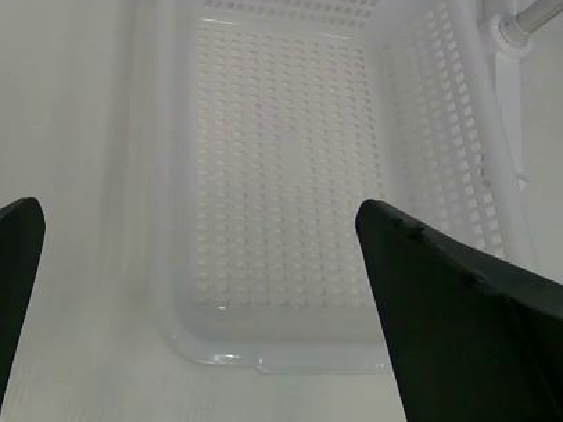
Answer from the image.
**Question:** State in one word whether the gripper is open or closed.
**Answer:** Open

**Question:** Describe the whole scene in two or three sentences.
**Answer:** A translucent white plastic basket with rows of small holes rests on a pale, plain surface, and nothing is inside it. Dark gripper fingers reach in from the left and right edges of the view. Part of a white fixture with a grey metallic rod shows in the upper right corner.

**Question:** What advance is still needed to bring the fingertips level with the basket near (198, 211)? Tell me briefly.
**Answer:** 0.159 meters along the approach axis.

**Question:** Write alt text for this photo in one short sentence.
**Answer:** An empty white plastic basket with a perforated base sits on a pale surface, seen between dark gripper fingers.

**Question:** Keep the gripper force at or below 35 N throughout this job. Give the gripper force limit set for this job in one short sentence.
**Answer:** The gripper force limit is 35 N.

